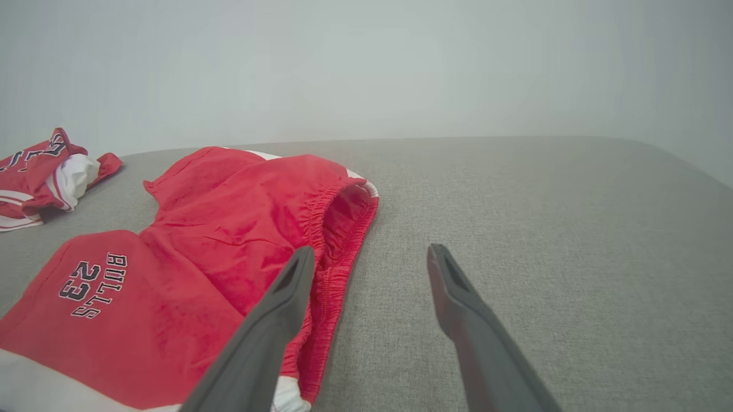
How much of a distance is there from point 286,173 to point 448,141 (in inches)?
10.91

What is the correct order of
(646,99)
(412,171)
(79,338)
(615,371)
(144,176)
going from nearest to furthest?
(615,371) < (79,338) < (412,171) < (144,176) < (646,99)

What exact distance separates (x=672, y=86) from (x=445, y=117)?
0.458 meters

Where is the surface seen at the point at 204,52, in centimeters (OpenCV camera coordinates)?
(-36.4, -39.6, 61.8)

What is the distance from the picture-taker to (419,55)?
0.571m

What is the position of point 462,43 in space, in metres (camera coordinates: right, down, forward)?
(0.193, -0.368, 0.550)

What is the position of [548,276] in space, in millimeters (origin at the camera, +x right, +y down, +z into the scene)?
(140, 37, 212)

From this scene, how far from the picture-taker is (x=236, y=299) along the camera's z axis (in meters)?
0.208

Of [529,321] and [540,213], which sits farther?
[540,213]

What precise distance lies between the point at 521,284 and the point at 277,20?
66.5 cm

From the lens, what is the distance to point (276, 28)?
577mm

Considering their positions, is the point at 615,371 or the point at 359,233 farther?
the point at 359,233

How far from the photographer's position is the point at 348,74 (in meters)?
0.609

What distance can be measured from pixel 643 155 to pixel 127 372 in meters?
0.599

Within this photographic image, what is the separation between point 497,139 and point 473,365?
1.470ft

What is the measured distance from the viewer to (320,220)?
0.721 feet

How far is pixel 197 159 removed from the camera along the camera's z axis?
1.207 ft

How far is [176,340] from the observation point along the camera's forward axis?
0.193 meters

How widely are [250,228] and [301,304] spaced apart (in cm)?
18.5

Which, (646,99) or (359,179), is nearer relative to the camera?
(359,179)

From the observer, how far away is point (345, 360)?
0.176m

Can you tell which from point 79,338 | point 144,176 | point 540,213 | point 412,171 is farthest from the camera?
point 144,176

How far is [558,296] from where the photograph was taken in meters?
0.199
